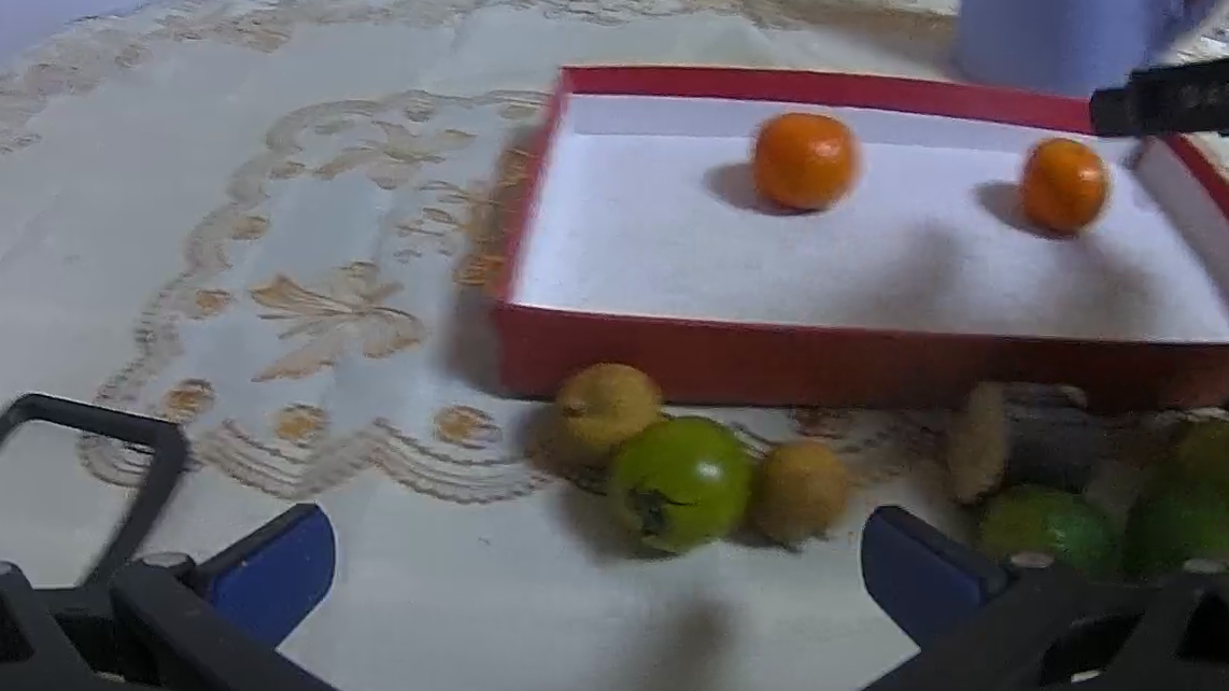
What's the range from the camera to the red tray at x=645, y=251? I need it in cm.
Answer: 30.4
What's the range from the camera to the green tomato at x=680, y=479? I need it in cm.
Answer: 18.7
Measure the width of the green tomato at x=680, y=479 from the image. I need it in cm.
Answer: 3.6
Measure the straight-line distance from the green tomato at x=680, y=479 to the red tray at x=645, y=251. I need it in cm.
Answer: 13.4
